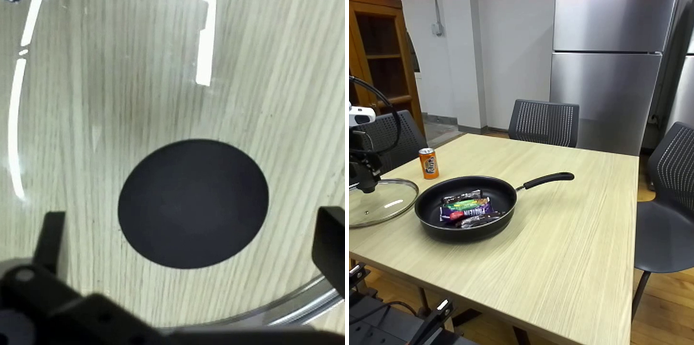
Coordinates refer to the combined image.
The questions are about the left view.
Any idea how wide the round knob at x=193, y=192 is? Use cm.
5.8 centimetres

